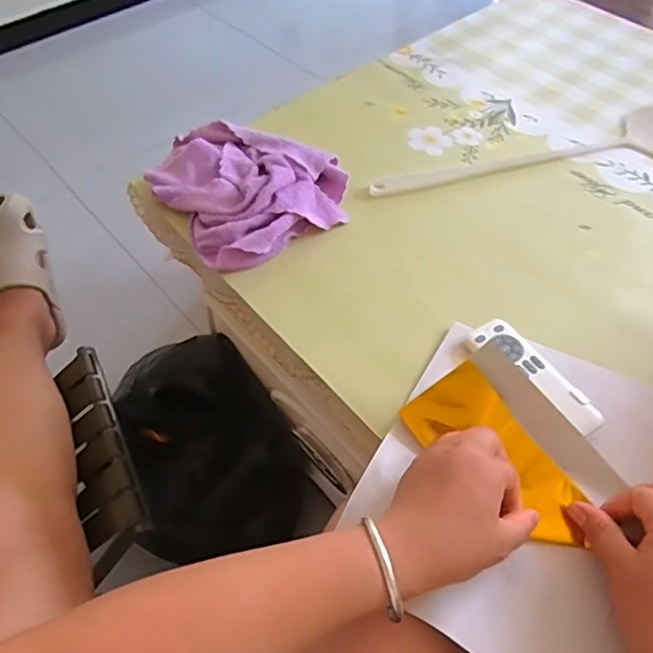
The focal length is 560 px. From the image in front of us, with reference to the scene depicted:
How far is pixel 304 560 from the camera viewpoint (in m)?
0.330

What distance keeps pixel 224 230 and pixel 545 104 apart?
46.9cm

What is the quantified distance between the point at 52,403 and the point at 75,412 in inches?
1.22

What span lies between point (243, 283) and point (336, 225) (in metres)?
0.125

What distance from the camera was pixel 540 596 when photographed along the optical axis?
0.388 meters

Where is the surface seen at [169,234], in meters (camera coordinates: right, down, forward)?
(-0.183, -0.106, 0.656)

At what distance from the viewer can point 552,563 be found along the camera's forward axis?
40.0 centimetres

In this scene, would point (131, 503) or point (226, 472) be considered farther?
point (226, 472)

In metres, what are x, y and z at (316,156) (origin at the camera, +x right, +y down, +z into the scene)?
(-0.012, -0.197, 0.652)

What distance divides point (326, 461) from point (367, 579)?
1.341 feet

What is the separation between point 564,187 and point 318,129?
0.303 meters

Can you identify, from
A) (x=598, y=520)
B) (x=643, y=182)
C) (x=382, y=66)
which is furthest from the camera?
(x=382, y=66)

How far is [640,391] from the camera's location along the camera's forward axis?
46.7 centimetres

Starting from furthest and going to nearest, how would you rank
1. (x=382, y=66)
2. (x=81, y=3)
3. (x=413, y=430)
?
(x=81, y=3) → (x=382, y=66) → (x=413, y=430)

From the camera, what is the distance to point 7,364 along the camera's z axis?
0.745 meters

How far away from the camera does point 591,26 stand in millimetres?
872

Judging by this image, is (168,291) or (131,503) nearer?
(131,503)

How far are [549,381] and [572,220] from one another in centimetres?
22.8

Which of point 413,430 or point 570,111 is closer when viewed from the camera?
point 413,430

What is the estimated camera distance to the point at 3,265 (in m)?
0.858

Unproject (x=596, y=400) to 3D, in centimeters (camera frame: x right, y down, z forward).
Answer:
(22.4, 6.1, 46.9)

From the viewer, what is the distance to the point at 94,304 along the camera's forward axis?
58.44 inches

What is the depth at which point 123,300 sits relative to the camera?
1491 millimetres
